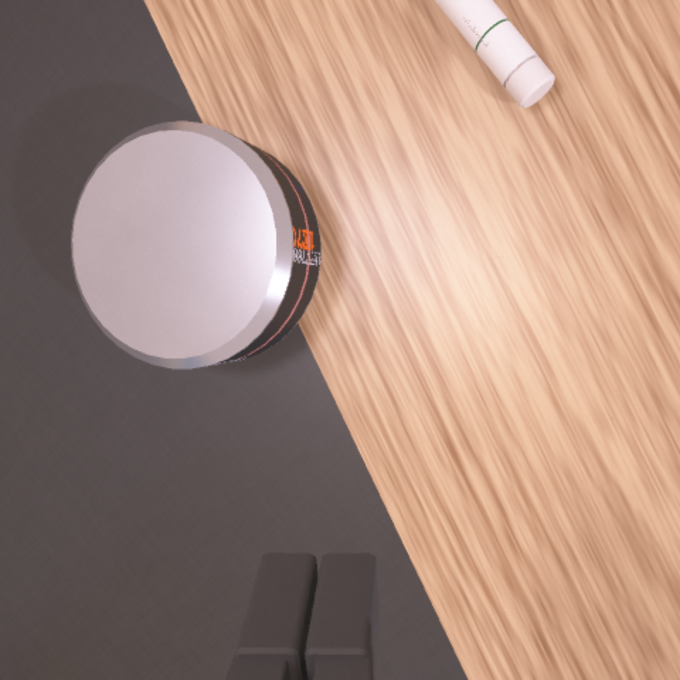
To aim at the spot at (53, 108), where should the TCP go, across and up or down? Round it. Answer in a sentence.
The sideways and vertical offset from the gripper's axis to the spot at (53, 108) is 14cm to the left and 4cm up.

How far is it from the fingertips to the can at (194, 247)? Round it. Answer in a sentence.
The distance separating the can at (194, 247) from the fingertips is 15cm.

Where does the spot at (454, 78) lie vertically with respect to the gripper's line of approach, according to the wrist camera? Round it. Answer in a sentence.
Looking through the wrist camera, the vertical separation between the gripper's forward line and the spot at (454, 78) is 5cm up.

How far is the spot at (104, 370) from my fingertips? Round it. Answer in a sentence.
The distance from the fingertips to the spot at (104, 370) is 21cm.

